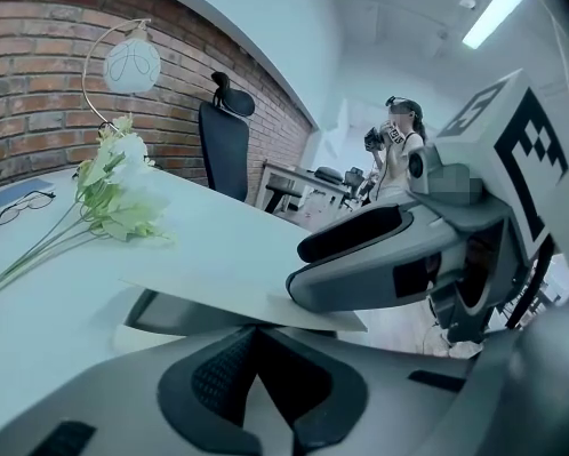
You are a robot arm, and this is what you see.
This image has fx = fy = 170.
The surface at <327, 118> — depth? 248.8cm
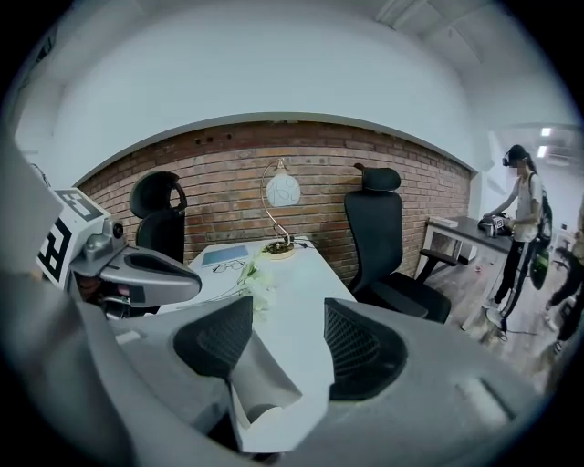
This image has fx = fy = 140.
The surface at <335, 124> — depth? 70.1cm
